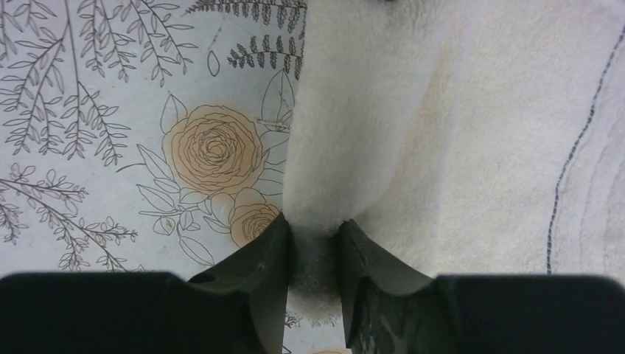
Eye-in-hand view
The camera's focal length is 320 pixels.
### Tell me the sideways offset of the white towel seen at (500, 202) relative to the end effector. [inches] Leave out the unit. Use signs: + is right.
4

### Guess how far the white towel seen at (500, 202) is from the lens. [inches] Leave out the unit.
6

